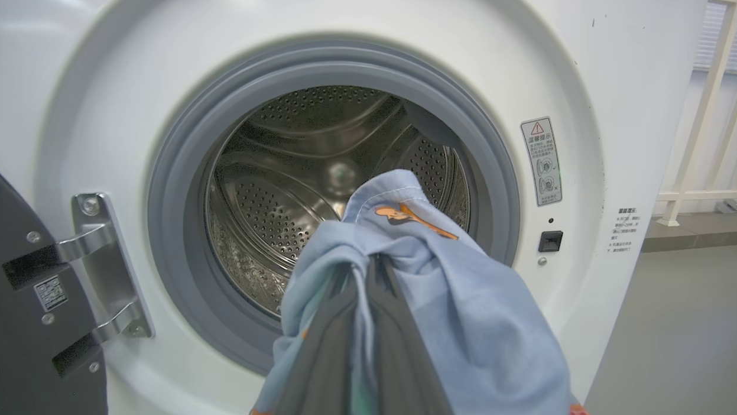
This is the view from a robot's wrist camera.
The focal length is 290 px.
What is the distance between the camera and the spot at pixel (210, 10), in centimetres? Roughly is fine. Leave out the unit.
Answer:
18
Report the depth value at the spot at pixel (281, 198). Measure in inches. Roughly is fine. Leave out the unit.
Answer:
21
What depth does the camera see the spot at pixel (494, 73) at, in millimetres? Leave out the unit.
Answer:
222
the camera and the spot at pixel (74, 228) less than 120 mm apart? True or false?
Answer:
False.
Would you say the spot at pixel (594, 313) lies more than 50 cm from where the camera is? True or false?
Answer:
False.
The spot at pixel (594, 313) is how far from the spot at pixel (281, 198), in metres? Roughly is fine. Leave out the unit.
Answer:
0.48
